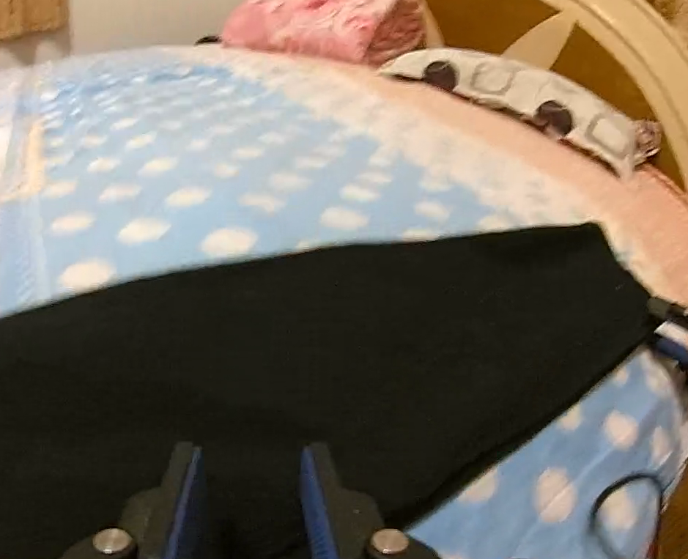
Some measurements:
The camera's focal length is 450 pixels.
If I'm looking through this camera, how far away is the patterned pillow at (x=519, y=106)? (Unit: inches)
32.3 inches
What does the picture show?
A gripper's jaws are near a black cloth item spread on a bed with a blue and white dotted cover, with a pillow and a pink bundle near the headboard.
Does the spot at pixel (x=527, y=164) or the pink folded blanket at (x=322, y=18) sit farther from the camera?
the pink folded blanket at (x=322, y=18)
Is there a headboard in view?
Yes, at the upper right.
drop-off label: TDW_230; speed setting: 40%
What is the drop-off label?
TDW_230
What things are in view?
Black cloth, dotted bedspread, patterned pillow, pink bundle, headboard, gripper jaws, dark cable
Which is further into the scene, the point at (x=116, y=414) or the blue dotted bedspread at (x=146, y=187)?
the blue dotted bedspread
